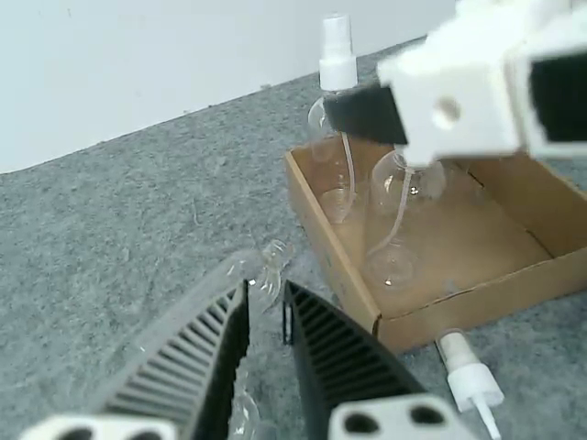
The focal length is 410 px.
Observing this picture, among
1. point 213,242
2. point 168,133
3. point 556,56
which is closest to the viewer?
point 556,56

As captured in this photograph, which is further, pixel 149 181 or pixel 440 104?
pixel 149 181

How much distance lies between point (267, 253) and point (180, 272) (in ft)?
0.233

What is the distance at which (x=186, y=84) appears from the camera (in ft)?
1.570

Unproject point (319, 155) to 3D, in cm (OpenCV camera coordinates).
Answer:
(2.2, -5.7, 34.1)

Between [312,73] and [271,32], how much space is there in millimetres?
72

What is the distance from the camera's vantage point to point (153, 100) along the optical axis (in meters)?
0.475

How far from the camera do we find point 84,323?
30.9 cm

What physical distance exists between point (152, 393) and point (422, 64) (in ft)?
0.349

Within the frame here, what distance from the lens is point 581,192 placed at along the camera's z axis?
0.275m

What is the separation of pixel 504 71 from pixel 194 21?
0.412 meters

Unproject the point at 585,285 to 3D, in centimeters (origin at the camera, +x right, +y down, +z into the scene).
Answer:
(18.8, 3.9, 26.6)

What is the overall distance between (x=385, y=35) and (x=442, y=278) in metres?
0.357

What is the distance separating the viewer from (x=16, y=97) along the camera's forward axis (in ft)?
1.380

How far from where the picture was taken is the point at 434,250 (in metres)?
0.317

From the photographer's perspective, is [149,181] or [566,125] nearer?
[566,125]

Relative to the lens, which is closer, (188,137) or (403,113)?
(403,113)

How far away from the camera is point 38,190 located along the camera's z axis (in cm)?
42.0

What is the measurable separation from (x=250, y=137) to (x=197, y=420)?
38.3 centimetres

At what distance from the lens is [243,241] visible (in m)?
0.346

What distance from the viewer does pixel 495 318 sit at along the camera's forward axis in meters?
0.262

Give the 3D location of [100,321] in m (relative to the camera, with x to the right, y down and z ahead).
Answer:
(-0.143, 0.072, 0.309)

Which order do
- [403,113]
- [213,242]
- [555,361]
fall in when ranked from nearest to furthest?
1. [403,113]
2. [555,361]
3. [213,242]
